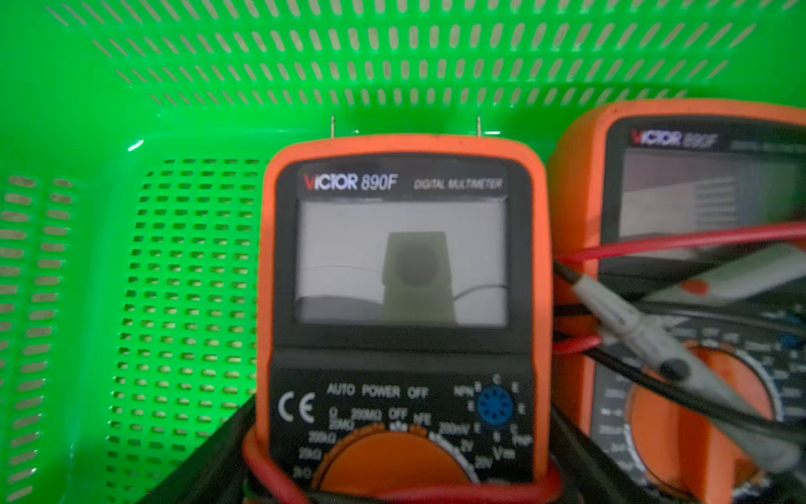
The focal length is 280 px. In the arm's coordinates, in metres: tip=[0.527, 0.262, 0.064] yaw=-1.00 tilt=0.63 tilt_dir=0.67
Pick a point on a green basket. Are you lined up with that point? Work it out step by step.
Green basket: pixel (158, 97)
Where the gripper would land if lowered vertically: (405, 381)
Error right in the image ≈ -0.116 m
Error up in the image ≈ 0.122 m
Image right, in the arm's axes = (cos(yaw), sin(yaw)) = (cos(-1.00), sin(-1.00)) = (0.540, -0.841)
Image up, in the arm's axes = (-sin(yaw), cos(yaw)) = (0.841, 0.540)
Move = error right × image right + error up × image up = -0.116 × (0.540, -0.841) + 0.122 × (0.841, 0.540) = (0.040, 0.163) m
Target = tip + move = (0.527, 0.262) + (0.040, 0.163) = (0.567, 0.425) m
Length of the move = √(0.040² + 0.163²) = 0.168 m
Lined up (within 0.02 m)? 0.168 ≥ 0.02, so no
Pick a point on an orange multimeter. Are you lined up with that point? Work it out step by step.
Orange multimeter: pixel (365, 284)
Where the gripper would land if lowered vertically: (405, 381)
Error right in the image ≈ -0.005 m
Error up in the image ≈ 0.038 m
Image right, in the arm's axes = (cos(yaw), sin(yaw)) = (cos(-1.00), sin(-1.00)) = (0.540, -0.841)
Image up, in the arm's axes = (-sin(yaw), cos(yaw)) = (0.841, 0.540)
Move = error right × image right + error up × image up = -0.005 × (0.540, -0.841) + 0.038 × (0.841, 0.540) = (0.029, 0.025) m
Target = tip + move = (0.527, 0.262) + (0.029, 0.025) = (0.556, 0.287) m
Length of the move = √(0.029² + 0.025²) = 0.038 m
Lined up (within 0.02 m)? 0.038 ≥ 0.02, so no
